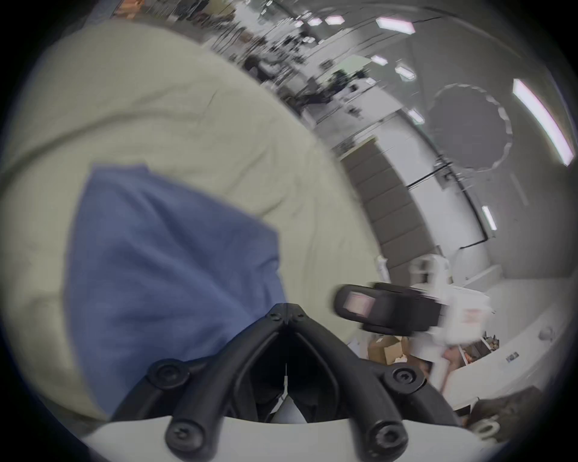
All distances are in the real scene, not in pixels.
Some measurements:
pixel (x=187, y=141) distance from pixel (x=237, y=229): 15.1 cm.
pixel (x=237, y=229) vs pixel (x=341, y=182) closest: Pixel (x=237, y=229).
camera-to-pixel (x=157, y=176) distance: 14.4 cm.
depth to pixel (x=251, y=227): 21.9 cm.
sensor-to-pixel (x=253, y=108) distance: 43.7 cm.
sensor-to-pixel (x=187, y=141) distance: 19.5 cm.
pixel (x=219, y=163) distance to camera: 23.2 cm.
